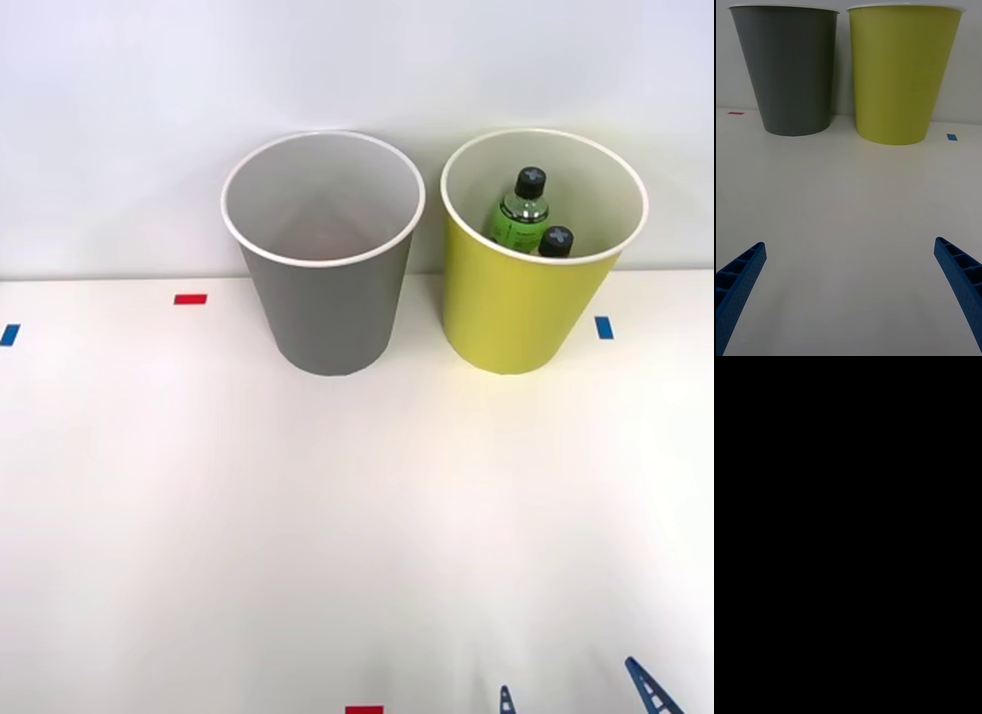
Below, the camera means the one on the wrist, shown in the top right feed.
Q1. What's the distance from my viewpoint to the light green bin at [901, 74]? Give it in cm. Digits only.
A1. 39.2

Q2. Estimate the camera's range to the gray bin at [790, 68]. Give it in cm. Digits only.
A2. 42.0

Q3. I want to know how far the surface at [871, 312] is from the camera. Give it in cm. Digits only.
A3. 18.9

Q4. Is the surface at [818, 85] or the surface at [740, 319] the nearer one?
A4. surface at [740, 319]

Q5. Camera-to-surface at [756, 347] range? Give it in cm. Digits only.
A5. 16.6

